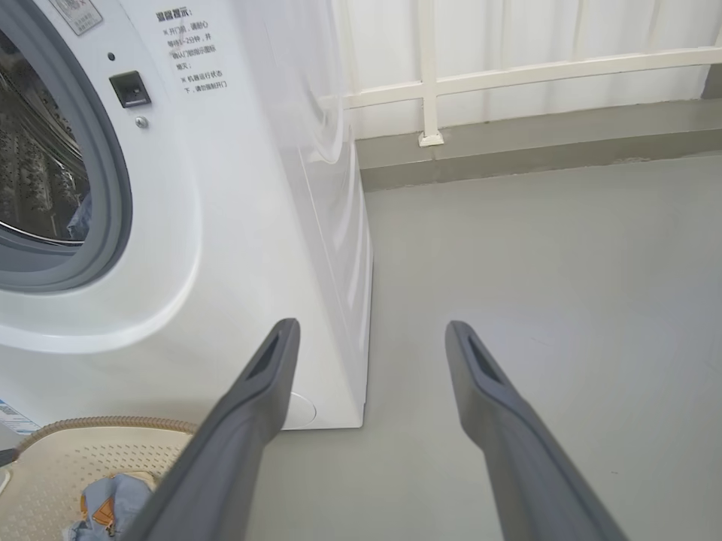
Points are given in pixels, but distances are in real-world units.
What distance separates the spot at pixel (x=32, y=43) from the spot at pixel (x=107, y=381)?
The spot at pixel (x=107, y=381) lies at a distance from the spot at pixel (x=32, y=43) of about 38.5 cm.
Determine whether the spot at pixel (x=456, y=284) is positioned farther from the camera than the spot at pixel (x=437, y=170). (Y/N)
N
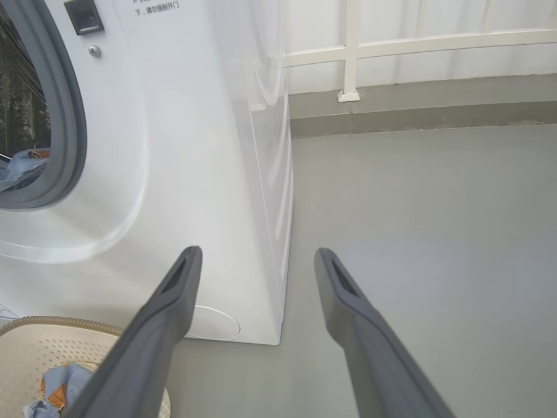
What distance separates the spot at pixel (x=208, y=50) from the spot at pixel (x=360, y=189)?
The spot at pixel (x=360, y=189) lies at a distance from the spot at pixel (x=208, y=50) of about 61.2 cm.
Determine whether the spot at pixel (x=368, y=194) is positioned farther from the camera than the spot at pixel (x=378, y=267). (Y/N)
Y
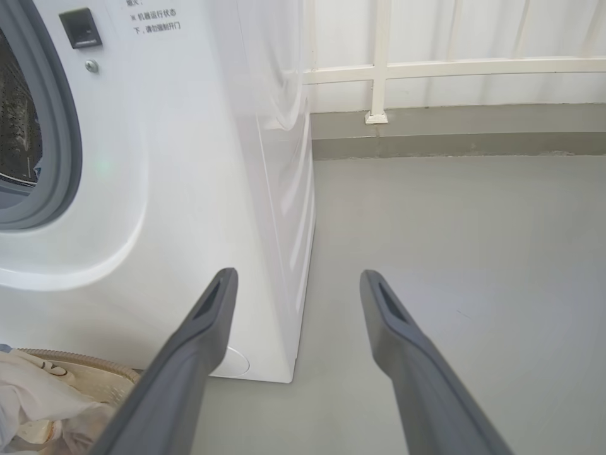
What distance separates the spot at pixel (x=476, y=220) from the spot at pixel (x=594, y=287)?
The spot at pixel (x=594, y=287) lies at a distance from the spot at pixel (x=476, y=220) of about 23.5 cm.
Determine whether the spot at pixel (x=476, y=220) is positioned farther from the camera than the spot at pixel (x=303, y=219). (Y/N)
Y
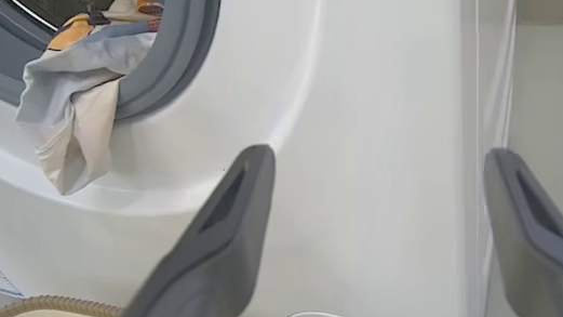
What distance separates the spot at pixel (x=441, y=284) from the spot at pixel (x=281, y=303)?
The spot at pixel (x=281, y=303) lies at a distance from the spot at pixel (x=441, y=284) of about 15.0 cm.
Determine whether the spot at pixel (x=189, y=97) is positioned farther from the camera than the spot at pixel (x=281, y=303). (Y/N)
N
